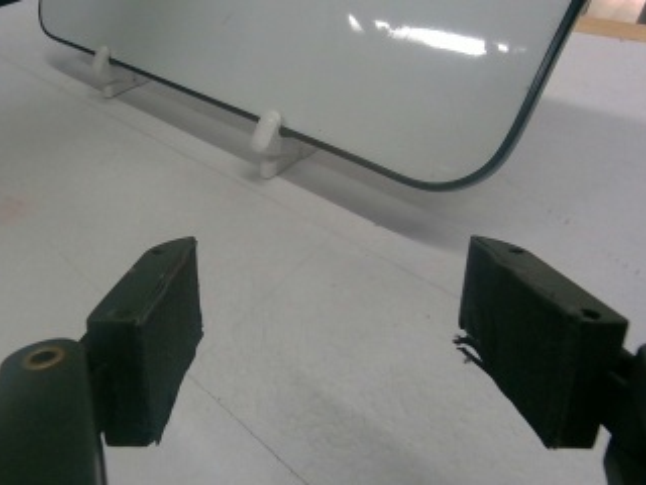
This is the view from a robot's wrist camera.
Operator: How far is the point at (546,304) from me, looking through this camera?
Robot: approximately 7.6 centimeters
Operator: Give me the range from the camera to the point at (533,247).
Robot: approximately 20.5 centimeters
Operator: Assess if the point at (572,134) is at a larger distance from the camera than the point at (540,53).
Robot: yes
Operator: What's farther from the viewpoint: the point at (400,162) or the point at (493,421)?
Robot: the point at (400,162)
